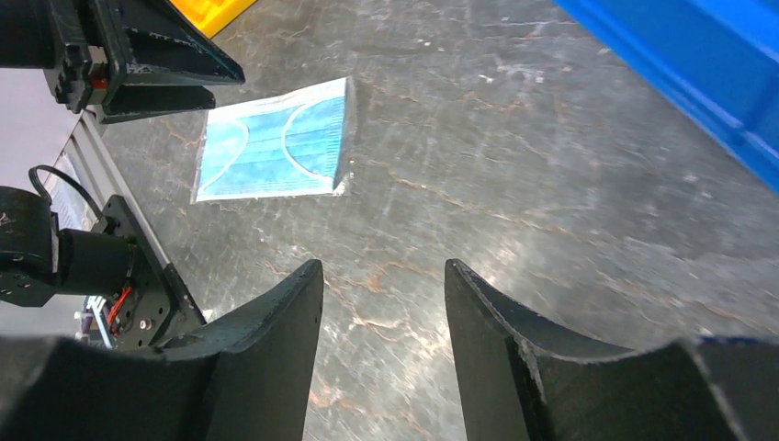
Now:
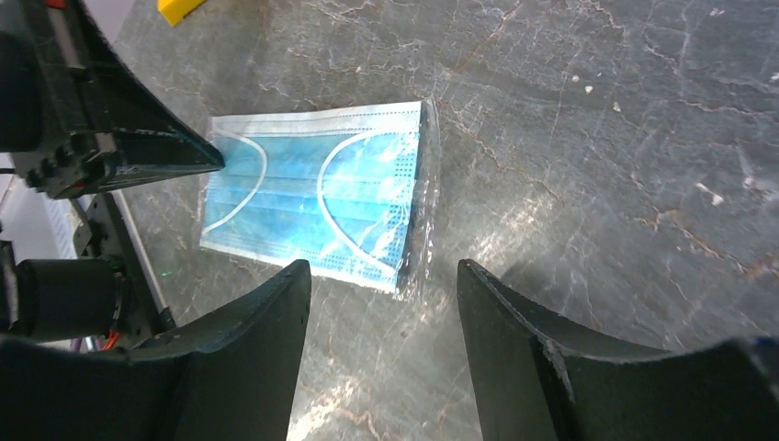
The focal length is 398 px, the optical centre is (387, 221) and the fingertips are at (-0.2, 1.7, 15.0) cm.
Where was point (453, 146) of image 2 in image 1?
[361, 92]
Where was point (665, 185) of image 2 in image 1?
[467, 80]
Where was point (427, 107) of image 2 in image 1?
[348, 80]
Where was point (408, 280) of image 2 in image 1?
[340, 181]
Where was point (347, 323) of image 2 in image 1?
[304, 219]
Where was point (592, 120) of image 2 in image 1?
[430, 59]
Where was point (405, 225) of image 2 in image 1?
[338, 151]
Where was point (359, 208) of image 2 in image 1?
[310, 147]
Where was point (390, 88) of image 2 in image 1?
[323, 70]
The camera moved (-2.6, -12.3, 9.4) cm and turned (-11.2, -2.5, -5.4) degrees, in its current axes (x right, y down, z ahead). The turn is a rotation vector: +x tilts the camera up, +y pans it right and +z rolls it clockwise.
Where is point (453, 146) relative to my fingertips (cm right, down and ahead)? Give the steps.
Same point in image 1: (361, 92)
Lens distortion: small
With the camera's turn undone = (361, 92) rotated by (11.2, 2.5, 5.4) degrees = (394, -2)
Disparity in y = -2 - 146 = -148 px
Pixels from centre = -2 - 221 = -223 px
Depth = (focal length · move down - pixels from centre · move ahead) / disparity = (398 · (-12.3) - (-223) · 9.4) / (-148) = (-4895.4 - (-2096.2)) / (-148) = -2799.2 / (-148) = 18.9 cm
Right of the camera = (x - centre x) · depth / focal length = (453 - 387) · 18.9 / 398 = 3.1 cm
Down from the camera = (y - centre y) · depth / focal length = (146 - 221) · 18.9 / 398 = -3.6 cm
Offset = (right, down, depth) - fingertips = (3.1, -3.6, 18.9) - (-0.2, 1.7, 15.0) = (3.3, -5.3, 3.9) cm
Between the fingers? no
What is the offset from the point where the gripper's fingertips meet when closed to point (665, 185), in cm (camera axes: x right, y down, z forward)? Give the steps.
Same point in image 1: (467, 80)
Lens distortion: small
With the camera's turn undone = (467, 80) rotated by (11.2, 2.5, 5.4) degrees = (512, -7)
Disparity in y = -7 - 185 = -192 px
Pixels from centre = -7 - 221 = -228 px
Depth = (focal length · move down - pixels from centre · move ahead) / disparity = (398 · (-12.3) - (-228) · 9.4) / (-192) = (-4895.4 - (-2143.2)) / (-192) = -2752.2 / (-192) = 14.3 cm
Right of the camera = (x - centre x) · depth / focal length = (665 - 387) · 14.3 / 398 = 10.0 cm
Down from the camera = (y - centre y) · depth / focal length = (185 - 221) · 14.3 / 398 = -1.3 cm
Offset = (right, down, depth) - fingertips = (10.0, -1.3, 14.3) - (-0.2, 1.7, 15.0) = (10.2, -3.0, -0.7) cm
Between the fingers? no
